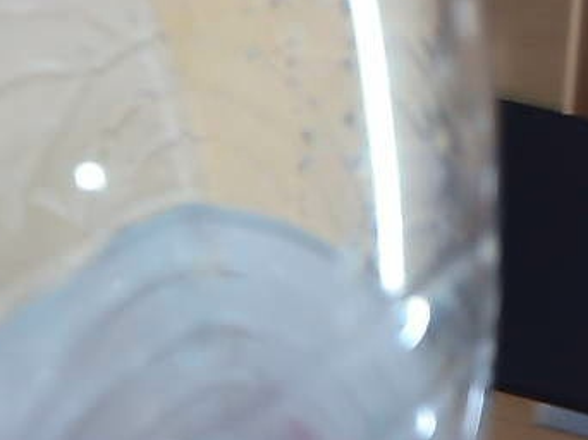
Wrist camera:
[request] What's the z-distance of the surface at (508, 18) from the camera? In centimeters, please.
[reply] ~132 centimetres.
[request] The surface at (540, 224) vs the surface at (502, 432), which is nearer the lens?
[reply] The surface at (540, 224).
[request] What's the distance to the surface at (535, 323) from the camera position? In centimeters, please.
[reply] ~119 centimetres.
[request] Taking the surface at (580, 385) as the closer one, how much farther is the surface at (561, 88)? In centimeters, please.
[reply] ~21 centimetres.
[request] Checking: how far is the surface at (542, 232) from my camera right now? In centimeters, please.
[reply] ~122 centimetres.
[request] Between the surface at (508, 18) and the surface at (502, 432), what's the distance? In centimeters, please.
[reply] ~88 centimetres.
